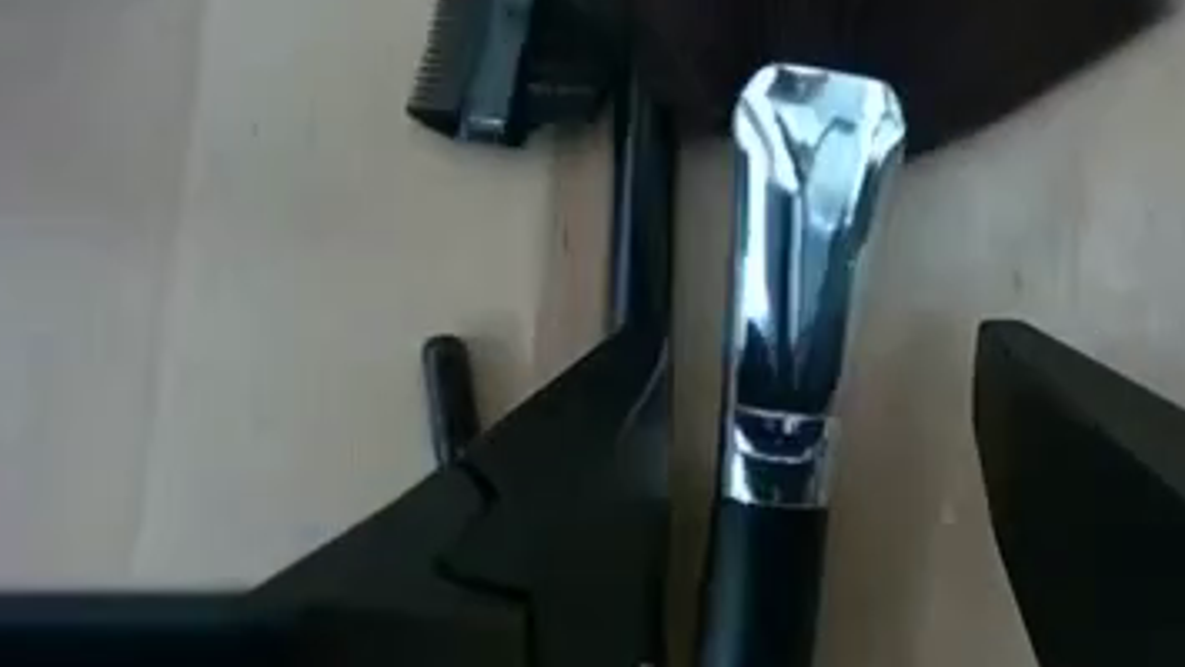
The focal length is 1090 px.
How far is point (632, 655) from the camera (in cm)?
8.7
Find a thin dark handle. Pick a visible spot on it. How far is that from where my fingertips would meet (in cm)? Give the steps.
Where the fingertips would meet: at (830, 362), depth ≈ 11.0 cm
Thin dark handle: at (762, 551), depth ≈ 10.8 cm
Forward = object depth - fingertip depth = 10.8 - 11.0 = -0.2 cm
Right of the fingertips ≈ -0.7 cm
Down from the fingertips ≈ 1.9 cm
Straight-line distance = √(forward² + right² + down²) = √((-0.2)² + (-0.7)² + 1.9²) = 2.0 cm
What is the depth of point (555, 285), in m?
0.124
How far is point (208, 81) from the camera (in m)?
0.128
